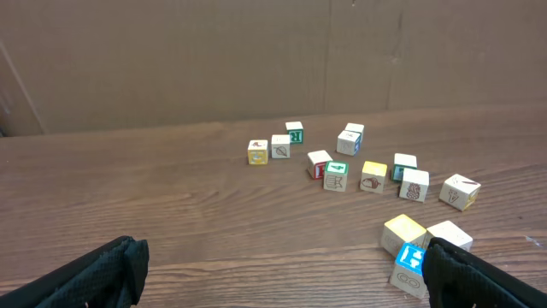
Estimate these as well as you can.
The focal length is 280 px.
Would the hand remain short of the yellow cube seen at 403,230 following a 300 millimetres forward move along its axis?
No.

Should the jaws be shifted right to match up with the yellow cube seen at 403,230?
Yes.

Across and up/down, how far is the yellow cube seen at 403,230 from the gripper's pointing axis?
131 millimetres right, 120 millimetres down.

